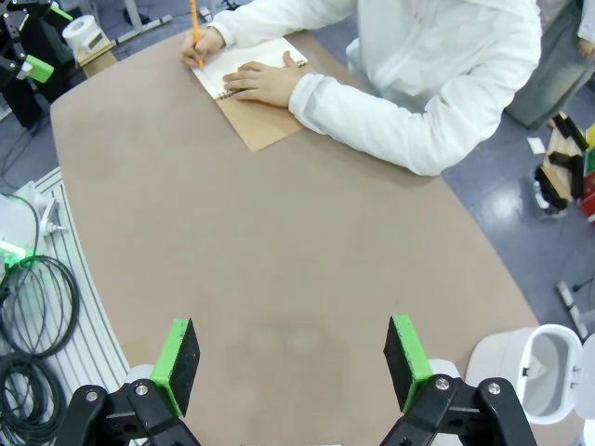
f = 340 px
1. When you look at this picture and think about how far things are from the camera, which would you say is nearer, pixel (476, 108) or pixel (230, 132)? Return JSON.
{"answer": "pixel (476, 108)"}
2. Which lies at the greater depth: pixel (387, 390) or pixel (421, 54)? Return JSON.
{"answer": "pixel (421, 54)"}
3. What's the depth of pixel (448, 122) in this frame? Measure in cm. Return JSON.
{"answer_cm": 48.4}
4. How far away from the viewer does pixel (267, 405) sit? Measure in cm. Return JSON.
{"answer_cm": 42.2}
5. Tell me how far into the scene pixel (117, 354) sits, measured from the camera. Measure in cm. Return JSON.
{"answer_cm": 55.6}
